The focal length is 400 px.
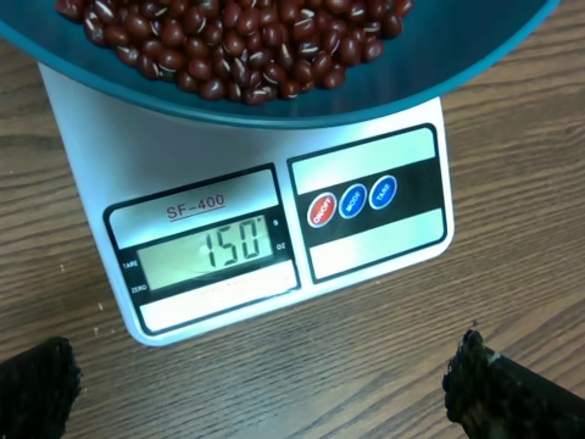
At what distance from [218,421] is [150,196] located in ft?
0.368

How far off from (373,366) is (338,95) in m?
0.145

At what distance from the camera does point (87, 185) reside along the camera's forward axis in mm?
143

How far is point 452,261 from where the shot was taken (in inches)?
8.23

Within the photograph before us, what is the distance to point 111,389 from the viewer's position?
0.560 ft

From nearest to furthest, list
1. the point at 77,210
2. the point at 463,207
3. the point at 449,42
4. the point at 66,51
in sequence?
the point at 66,51 → the point at 449,42 → the point at 77,210 → the point at 463,207

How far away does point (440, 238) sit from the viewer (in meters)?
0.188

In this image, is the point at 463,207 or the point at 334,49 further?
the point at 463,207

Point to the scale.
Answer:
[282, 238]

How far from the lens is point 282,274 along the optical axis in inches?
6.68

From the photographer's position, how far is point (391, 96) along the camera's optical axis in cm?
9.7

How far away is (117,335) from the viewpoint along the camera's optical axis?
0.556ft

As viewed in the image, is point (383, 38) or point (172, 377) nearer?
point (383, 38)

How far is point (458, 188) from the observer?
0.677 feet

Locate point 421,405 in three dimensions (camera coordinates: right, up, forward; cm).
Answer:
(6.8, -9.9, 21.2)

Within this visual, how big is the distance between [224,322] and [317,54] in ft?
0.364

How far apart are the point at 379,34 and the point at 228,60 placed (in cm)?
5.2

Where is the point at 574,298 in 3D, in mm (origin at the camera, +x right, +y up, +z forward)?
(160, -45, 232)
